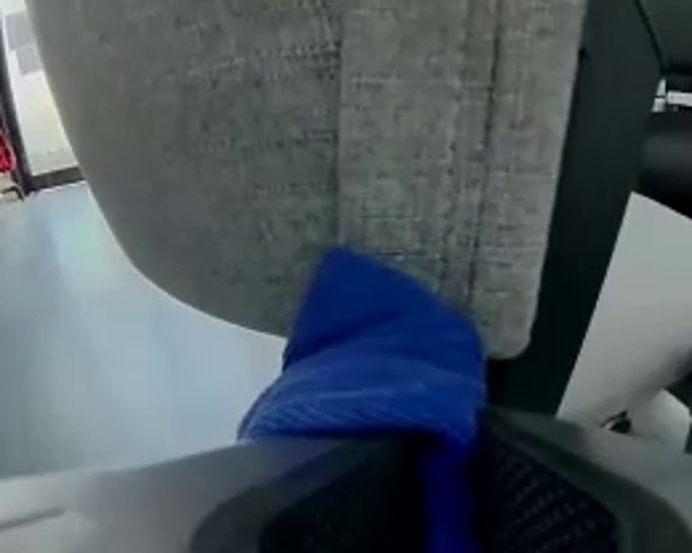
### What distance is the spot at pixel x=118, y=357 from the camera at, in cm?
The depth is 112.6cm.

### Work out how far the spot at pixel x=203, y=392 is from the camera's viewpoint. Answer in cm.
Estimated at 96.9cm.

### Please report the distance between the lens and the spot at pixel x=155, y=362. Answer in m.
It's 1.086m away.

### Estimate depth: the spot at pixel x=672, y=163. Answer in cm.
37.1cm, roughly.

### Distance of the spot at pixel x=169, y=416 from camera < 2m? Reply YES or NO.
YES

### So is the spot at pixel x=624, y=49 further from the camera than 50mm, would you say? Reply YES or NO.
YES

